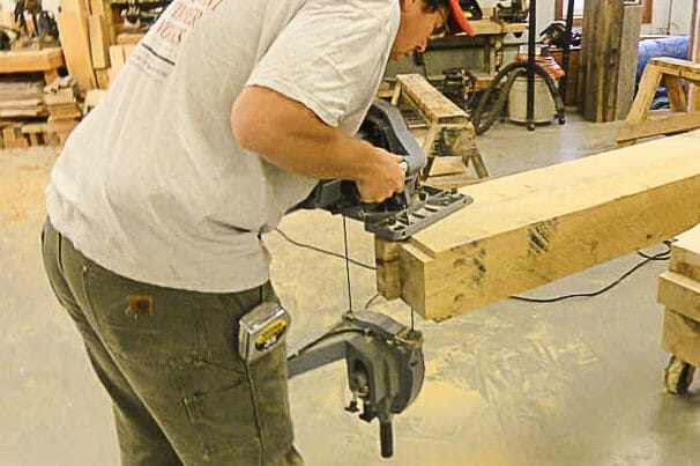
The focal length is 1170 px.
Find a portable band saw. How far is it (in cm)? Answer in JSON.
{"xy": [367, 330], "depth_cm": 307.5}
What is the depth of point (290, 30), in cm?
257.6
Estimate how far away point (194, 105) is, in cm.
264.8
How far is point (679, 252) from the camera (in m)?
3.345
